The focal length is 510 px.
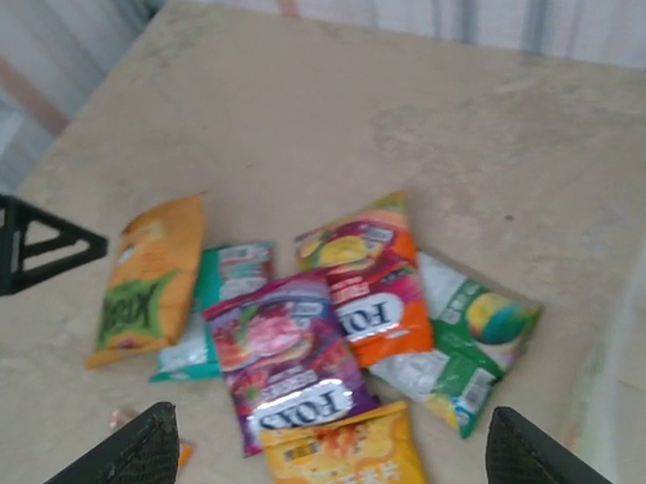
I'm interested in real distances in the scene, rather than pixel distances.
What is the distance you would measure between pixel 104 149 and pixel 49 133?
0.163 metres

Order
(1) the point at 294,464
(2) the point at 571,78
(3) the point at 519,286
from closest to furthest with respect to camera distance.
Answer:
(1) the point at 294,464 → (3) the point at 519,286 → (2) the point at 571,78

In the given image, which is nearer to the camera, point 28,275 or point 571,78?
point 28,275

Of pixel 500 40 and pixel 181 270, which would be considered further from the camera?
pixel 500 40

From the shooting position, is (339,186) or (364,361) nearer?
(364,361)

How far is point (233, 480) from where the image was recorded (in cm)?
46.0

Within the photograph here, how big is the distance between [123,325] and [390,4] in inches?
19.93

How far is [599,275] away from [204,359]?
38.8cm

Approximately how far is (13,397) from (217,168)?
0.355 metres

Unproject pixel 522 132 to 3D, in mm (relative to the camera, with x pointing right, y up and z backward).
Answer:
(222, 122, -563)

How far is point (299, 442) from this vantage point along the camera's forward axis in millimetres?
437

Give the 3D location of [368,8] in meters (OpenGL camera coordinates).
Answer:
(0.061, 0.310, -0.679)

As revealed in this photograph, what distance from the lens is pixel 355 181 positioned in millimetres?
587

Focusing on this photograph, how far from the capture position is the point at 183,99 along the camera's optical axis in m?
0.729

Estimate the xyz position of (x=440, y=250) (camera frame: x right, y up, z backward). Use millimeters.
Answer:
(121, -9, -519)

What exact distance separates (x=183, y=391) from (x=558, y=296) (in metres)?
0.381

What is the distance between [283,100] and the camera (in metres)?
0.678

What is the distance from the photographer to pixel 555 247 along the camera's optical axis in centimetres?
49.0

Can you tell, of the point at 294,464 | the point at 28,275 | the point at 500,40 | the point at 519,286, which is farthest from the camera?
the point at 500,40

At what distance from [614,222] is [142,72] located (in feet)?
2.220

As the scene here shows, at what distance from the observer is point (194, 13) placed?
821 mm

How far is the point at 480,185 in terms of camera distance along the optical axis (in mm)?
545

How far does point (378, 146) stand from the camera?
60.2cm
